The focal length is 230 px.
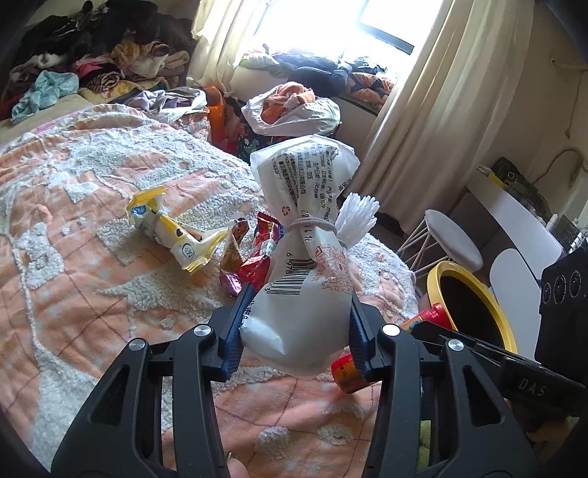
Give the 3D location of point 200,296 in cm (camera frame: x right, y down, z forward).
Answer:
(-7.5, 5.0, 16.7)

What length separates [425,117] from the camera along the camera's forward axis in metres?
0.965

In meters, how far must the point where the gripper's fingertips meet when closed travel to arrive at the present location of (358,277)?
0.157

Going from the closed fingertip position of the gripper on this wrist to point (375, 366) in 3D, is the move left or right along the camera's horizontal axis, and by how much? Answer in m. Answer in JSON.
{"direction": "right", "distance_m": 0.028}

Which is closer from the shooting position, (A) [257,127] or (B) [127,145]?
(B) [127,145]

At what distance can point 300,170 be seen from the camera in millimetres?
128

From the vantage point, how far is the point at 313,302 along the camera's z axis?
8.9 cm

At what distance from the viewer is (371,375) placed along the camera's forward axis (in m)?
0.064

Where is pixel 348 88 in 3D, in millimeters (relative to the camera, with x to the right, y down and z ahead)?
(339, -894, 1156)

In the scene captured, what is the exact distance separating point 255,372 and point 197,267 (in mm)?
91

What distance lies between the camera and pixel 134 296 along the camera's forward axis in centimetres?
14.0

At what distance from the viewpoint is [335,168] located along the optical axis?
13.3 cm

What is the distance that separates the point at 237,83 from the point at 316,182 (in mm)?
1680

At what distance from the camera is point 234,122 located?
140.1cm

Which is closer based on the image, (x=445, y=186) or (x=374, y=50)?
(x=445, y=186)

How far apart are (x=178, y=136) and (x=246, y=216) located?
0.256 metres

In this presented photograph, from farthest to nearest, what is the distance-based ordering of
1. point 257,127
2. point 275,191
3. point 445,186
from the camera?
point 445,186 → point 257,127 → point 275,191

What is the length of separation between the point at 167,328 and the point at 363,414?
0.169 m

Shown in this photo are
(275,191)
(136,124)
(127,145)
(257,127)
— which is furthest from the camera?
(257,127)

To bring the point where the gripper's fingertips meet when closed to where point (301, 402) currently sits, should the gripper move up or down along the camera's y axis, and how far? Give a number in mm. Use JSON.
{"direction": "down", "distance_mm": 89}

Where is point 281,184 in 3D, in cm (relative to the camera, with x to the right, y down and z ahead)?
(-0.7, -2.8, 12.6)

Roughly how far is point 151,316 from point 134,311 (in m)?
0.015

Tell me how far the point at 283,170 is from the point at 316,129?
95.4 centimetres

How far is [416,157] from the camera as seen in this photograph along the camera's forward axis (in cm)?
111.8

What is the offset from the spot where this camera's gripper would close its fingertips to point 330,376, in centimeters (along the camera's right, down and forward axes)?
(3.1, 8.3, 2.9)

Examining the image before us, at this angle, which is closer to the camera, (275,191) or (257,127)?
(275,191)

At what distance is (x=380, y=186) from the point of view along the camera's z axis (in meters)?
1.264
